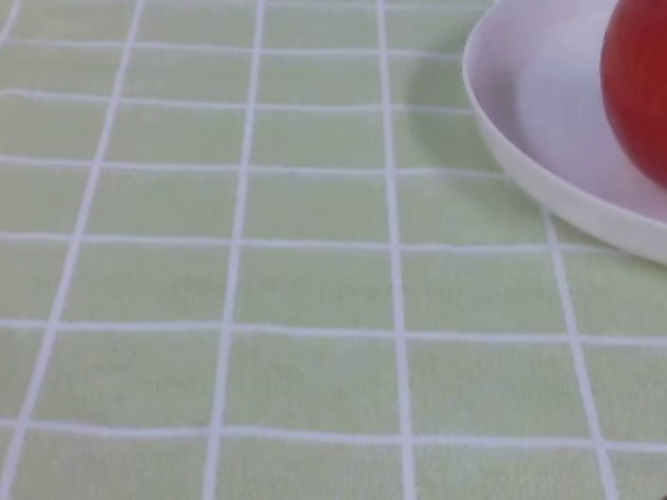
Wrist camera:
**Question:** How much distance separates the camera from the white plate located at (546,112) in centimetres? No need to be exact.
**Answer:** 41 centimetres

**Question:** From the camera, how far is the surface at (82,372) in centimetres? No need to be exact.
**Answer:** 30 centimetres

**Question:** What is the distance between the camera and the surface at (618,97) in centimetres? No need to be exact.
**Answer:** 35 centimetres

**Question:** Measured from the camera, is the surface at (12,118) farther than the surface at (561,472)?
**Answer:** yep

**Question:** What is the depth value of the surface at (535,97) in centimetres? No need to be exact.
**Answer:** 41 centimetres

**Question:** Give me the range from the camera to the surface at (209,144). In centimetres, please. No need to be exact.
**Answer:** 39 centimetres

